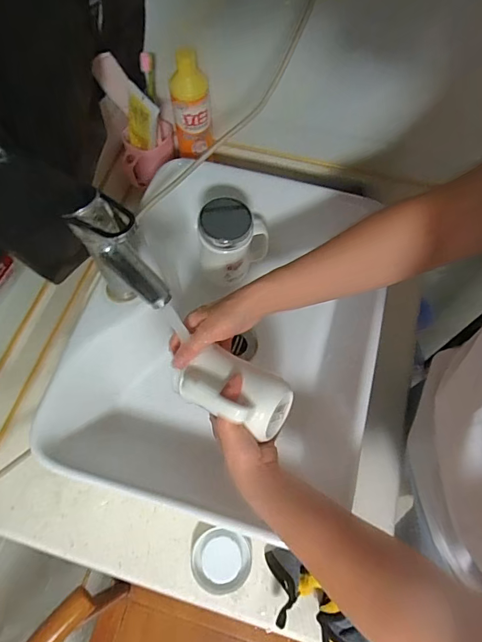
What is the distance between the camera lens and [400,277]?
45.3cm

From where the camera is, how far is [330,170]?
2.457 feet

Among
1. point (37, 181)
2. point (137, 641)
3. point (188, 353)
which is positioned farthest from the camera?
point (137, 641)

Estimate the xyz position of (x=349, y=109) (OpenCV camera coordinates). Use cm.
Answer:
(17.1, -33.2, 65.1)

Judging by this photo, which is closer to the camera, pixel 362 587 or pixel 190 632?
pixel 362 587

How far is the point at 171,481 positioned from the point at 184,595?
13.6 cm

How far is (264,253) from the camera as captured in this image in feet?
2.21

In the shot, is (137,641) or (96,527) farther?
(137,641)

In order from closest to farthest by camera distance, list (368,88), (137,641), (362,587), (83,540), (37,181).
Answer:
(362,587)
(37,181)
(83,540)
(368,88)
(137,641)

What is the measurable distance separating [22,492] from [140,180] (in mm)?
543

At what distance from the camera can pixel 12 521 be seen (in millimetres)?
548

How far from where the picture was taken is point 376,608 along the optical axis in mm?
297

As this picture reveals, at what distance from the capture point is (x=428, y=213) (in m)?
0.40

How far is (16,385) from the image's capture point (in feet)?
1.98

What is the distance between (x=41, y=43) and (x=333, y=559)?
26.36 inches

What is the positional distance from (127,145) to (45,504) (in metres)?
0.58

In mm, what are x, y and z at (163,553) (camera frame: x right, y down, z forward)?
(-100, 300, 534)

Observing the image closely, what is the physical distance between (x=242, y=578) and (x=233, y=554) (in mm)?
28

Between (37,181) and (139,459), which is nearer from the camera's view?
(37,181)

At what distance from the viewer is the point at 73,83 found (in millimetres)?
608

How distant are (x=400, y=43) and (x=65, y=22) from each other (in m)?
0.44

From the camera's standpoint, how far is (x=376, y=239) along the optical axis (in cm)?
43.5

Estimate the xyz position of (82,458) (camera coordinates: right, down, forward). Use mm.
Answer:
(-201, 175, 525)
